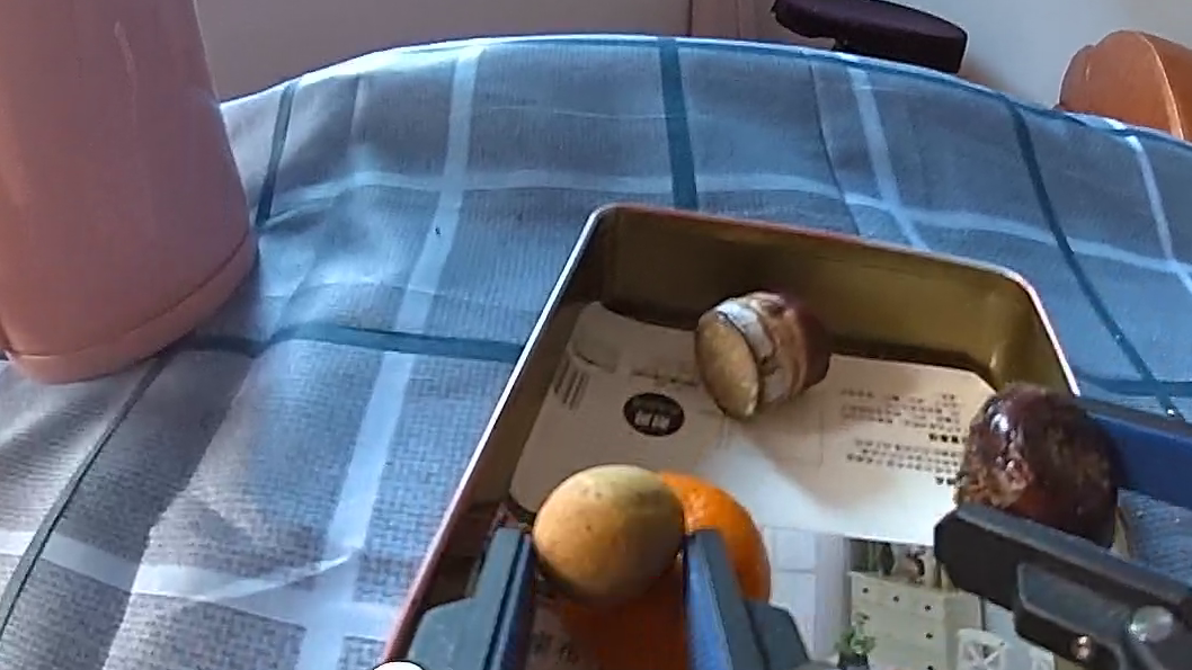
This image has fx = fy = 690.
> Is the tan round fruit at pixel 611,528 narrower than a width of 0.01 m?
Nope
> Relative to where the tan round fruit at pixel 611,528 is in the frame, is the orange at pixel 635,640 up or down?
Down
